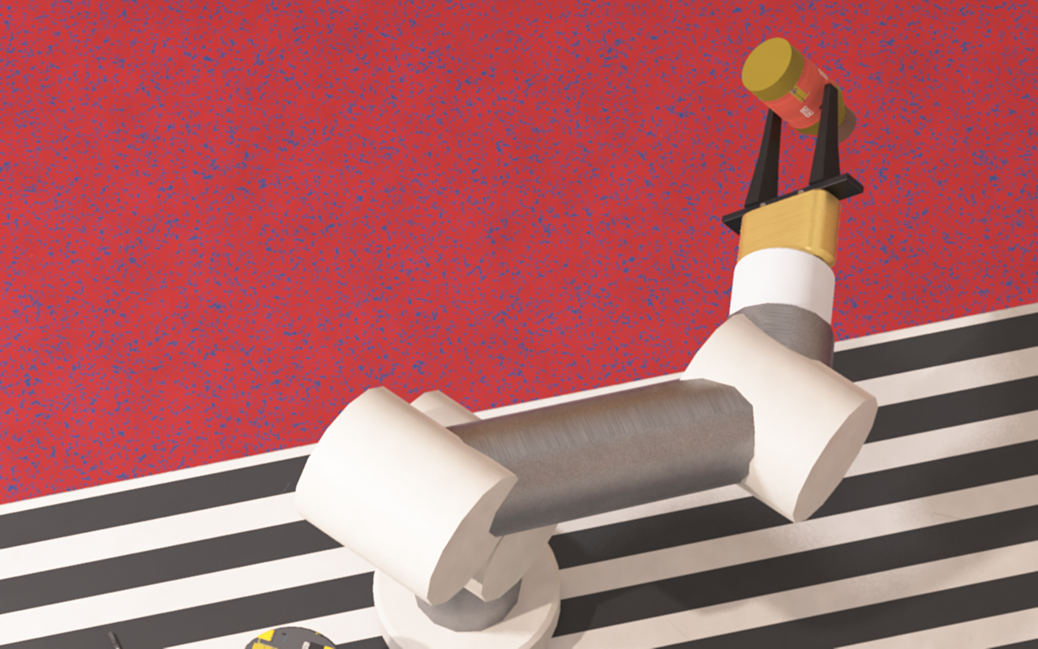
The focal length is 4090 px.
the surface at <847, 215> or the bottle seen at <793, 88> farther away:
The surface at <847, 215>.
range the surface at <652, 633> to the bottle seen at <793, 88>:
0.4 m.
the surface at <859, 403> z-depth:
2.8 m.
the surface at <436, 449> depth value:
2.7 m.
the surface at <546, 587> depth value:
3.0 m.
